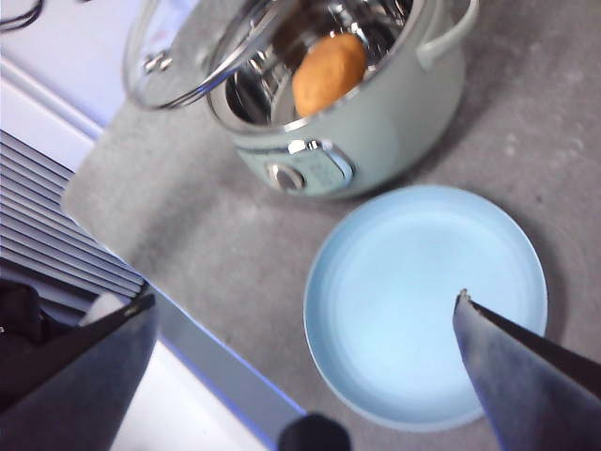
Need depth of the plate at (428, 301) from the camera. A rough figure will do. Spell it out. Thirty-six centimetres.
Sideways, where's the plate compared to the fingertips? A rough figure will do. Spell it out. Right ten centimetres.
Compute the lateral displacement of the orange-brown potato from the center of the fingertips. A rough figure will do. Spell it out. Right two centimetres.
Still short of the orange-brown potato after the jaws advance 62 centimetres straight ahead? No.
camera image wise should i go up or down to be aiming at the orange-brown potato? Up.
